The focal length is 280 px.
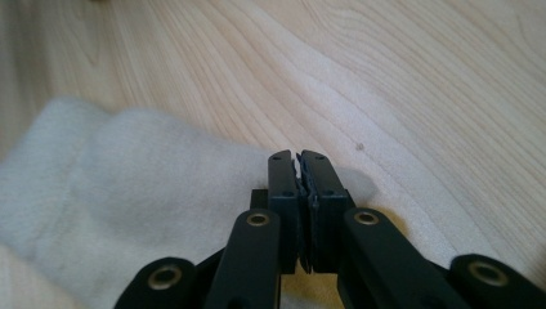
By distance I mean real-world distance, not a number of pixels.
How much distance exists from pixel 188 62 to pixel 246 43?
37mm

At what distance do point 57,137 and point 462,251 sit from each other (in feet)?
0.64

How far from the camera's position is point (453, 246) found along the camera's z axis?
4.62 inches

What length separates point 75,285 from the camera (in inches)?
4.70

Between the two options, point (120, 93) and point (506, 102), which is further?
point (120, 93)

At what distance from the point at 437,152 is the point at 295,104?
0.241 feet

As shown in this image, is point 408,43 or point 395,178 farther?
point 408,43

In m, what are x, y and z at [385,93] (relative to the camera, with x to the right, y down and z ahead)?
(0.060, -0.032, 0.149)

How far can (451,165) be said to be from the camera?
0.13m

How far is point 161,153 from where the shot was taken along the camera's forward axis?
13.1cm

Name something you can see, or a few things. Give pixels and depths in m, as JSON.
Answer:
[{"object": "cream fabric", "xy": [129, 187], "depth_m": 0.124}]

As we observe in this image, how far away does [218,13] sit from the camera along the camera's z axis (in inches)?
7.26

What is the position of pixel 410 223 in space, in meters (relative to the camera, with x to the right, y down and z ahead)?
(0.061, 0.030, 0.123)

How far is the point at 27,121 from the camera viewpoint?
168 mm

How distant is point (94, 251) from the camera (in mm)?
122

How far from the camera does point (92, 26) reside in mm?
194

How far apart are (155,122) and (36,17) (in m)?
0.16
